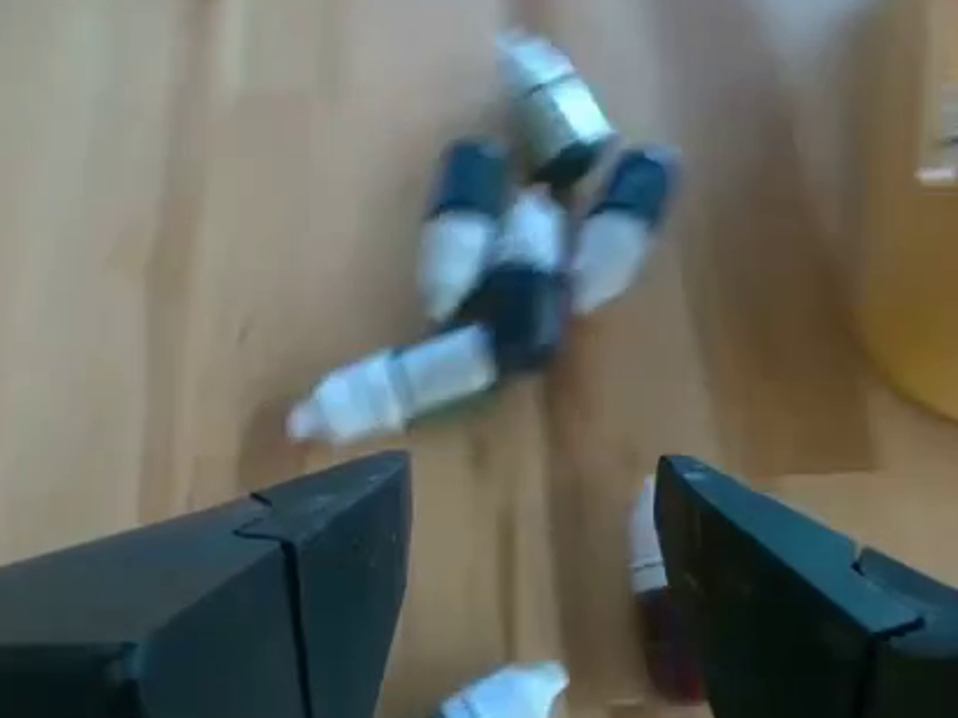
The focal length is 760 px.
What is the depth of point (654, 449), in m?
0.188
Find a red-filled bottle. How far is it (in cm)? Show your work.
Position in the image: (673, 686)
Endpoints: (634, 510), (683, 703)
Apparent span = √((683 - 634)² + (703 - 510)²) = 199 px
Actual span ≈ 4.2 cm
Depth = focal length × actual span / apparent span = 760 × 4.2 / 199 = 16.0 cm
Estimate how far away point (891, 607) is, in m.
0.063
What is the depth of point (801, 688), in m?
0.069
